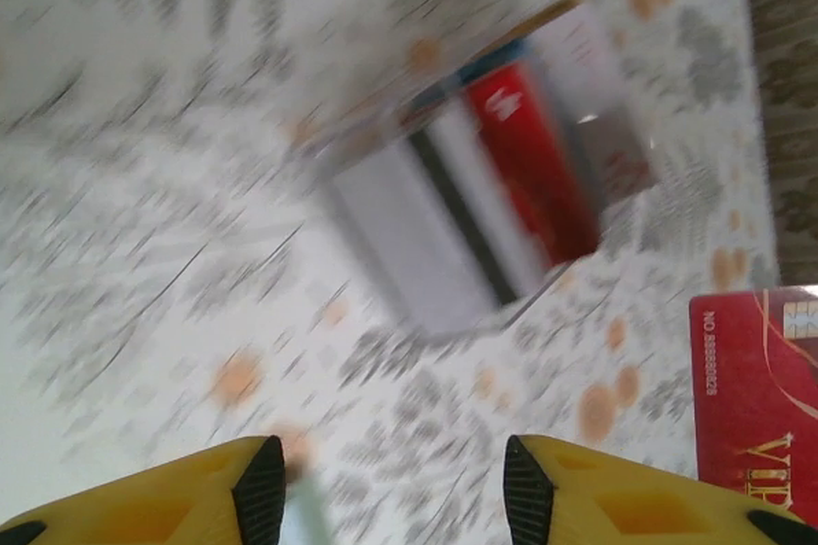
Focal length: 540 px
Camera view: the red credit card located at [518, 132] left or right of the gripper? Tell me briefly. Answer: Easy: right.
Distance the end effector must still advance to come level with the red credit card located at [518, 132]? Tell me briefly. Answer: 14.4 cm along the approach axis.
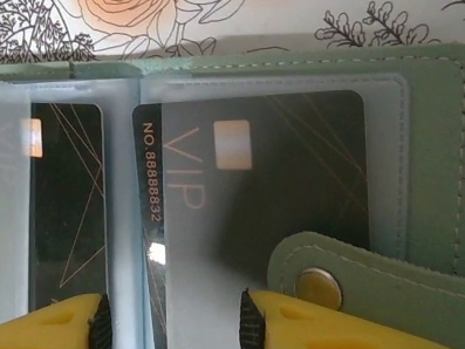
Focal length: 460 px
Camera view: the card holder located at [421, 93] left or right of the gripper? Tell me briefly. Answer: Easy: right.
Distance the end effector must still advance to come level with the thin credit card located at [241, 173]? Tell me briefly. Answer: 1.9 cm along the approach axis.
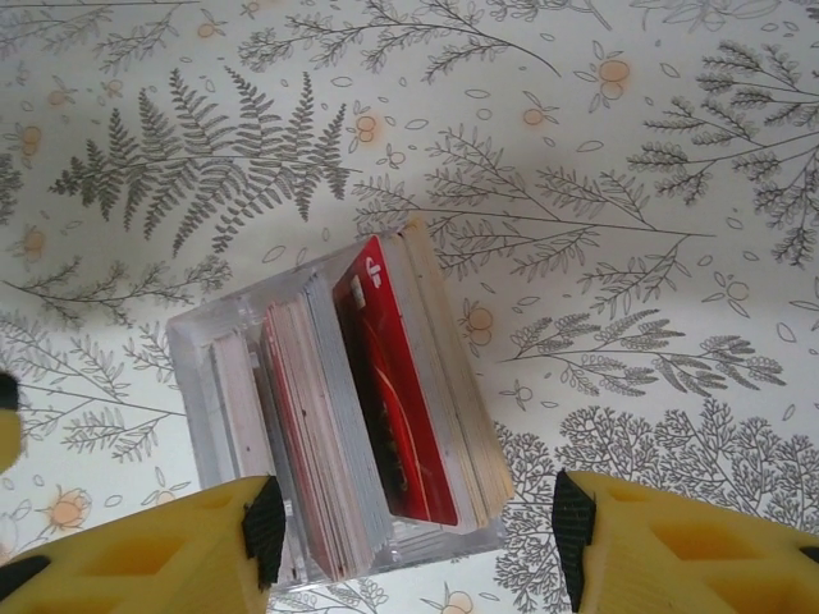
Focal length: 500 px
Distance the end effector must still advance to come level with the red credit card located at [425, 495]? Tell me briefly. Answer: 4.0 cm along the approach axis.
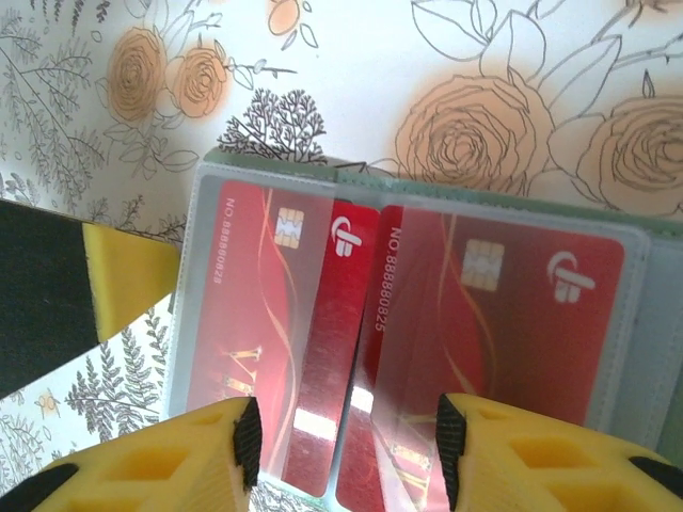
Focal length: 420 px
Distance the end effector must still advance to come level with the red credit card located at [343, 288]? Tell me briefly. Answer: 3.0 cm along the approach axis.
